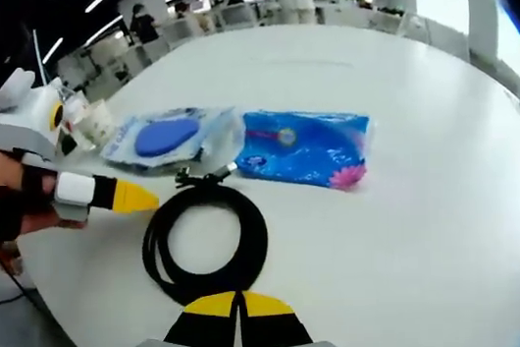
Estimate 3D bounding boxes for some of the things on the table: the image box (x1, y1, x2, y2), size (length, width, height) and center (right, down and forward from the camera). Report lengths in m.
- blue plastic wipes pack: [235, 111, 370, 190], [0.125, 0.071, 0.031], [0.043, -0.028, 0.195] m

